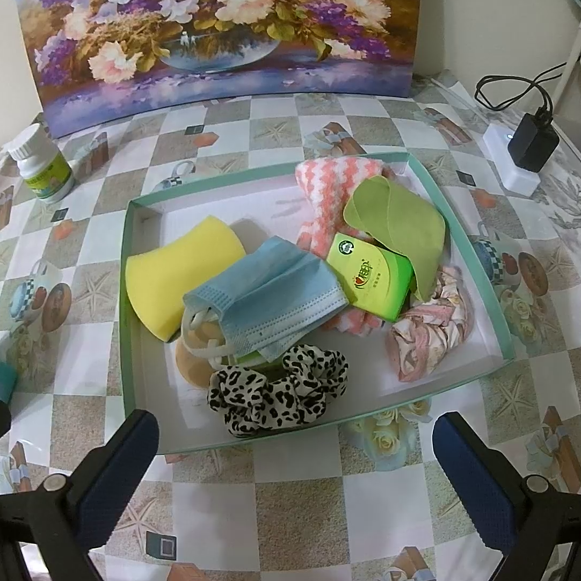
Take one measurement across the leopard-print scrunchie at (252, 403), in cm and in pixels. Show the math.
Actual size ≈ 9.1 cm
Edges: (216, 411), (347, 370)
Size in the image = √((347 - 216)² + (411 - 370)²) = 137 px
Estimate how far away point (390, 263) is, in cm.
23.0
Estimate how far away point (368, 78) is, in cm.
39.1
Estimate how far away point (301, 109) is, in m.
0.39
